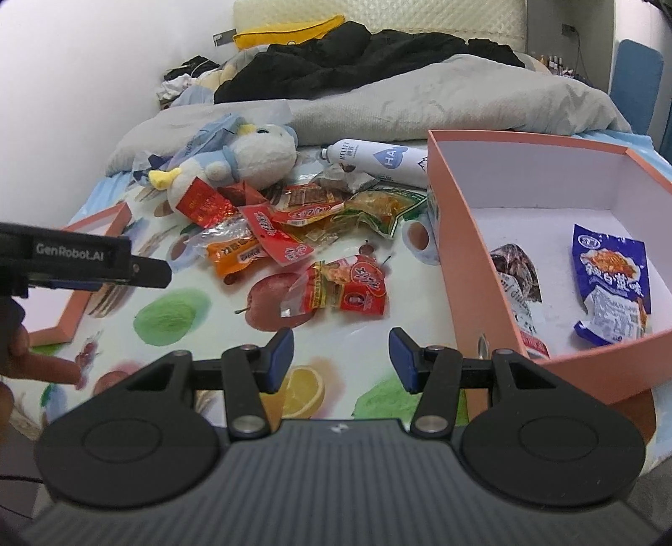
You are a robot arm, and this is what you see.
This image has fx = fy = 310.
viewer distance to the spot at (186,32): 1.492 metres.
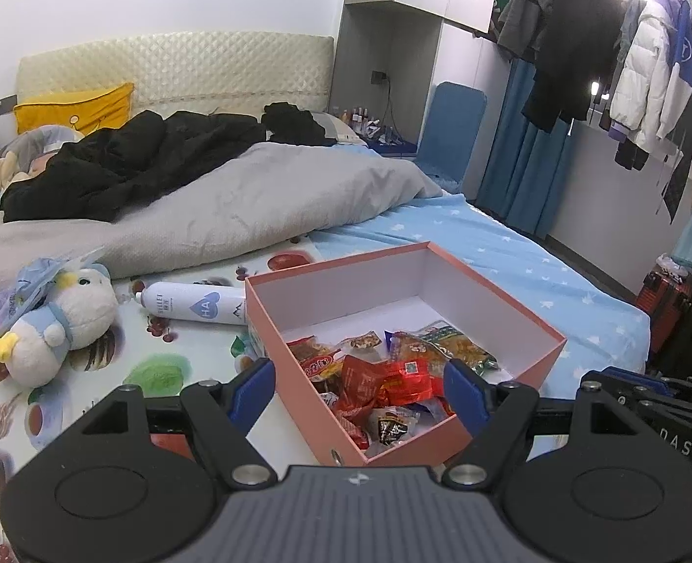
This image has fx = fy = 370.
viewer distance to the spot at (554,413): 0.084 metres.
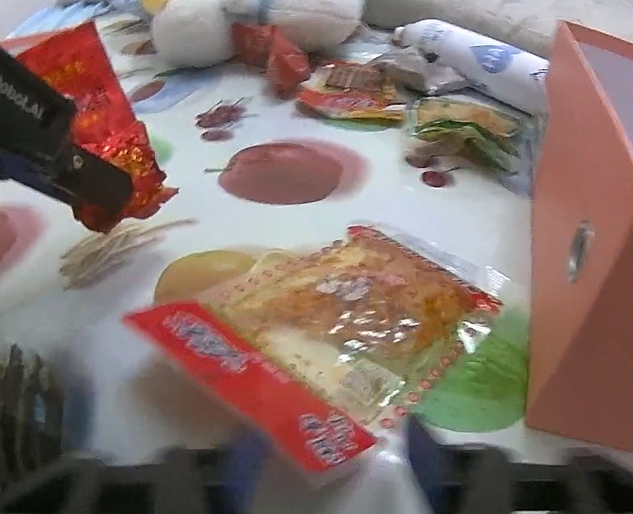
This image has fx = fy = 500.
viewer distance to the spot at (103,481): 0.074 metres.
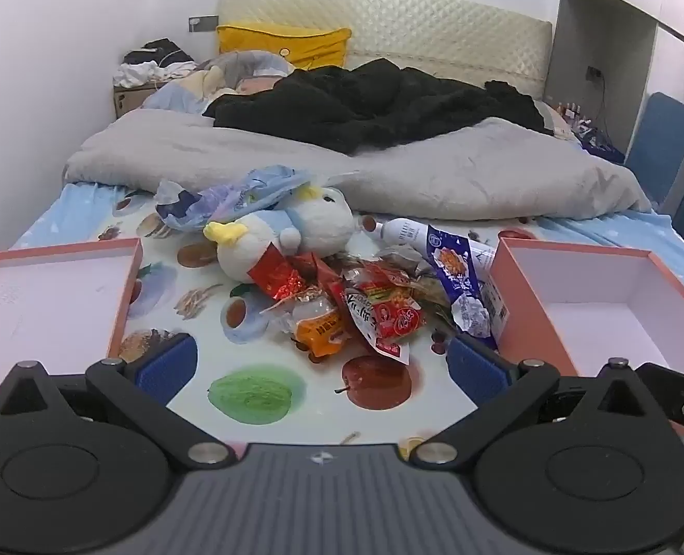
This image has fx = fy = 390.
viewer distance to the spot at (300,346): 0.471 metres.
